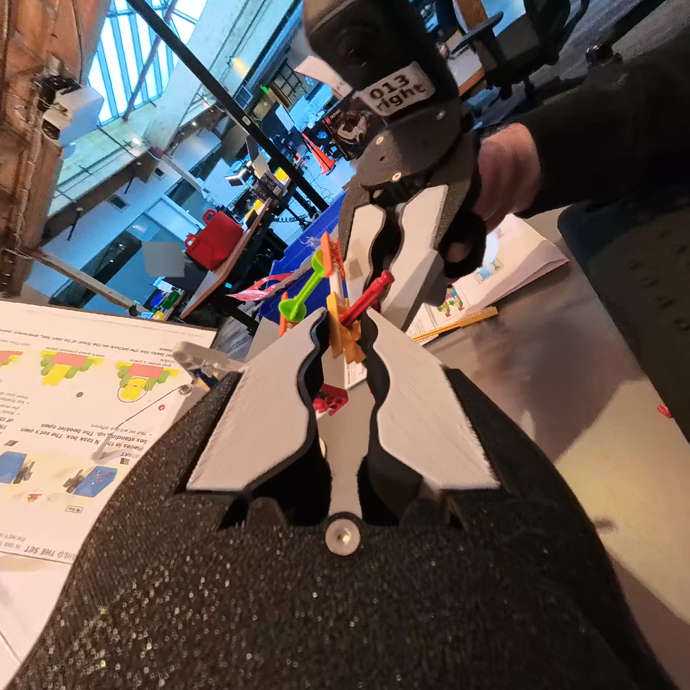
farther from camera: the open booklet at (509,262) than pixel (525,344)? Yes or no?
Yes.

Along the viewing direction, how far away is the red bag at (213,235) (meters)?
Approximately 2.482 meters.

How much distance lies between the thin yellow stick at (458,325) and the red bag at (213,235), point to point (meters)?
Approximately 2.616 meters.

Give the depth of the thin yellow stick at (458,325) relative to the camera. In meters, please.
Approximately 0.322 meters.

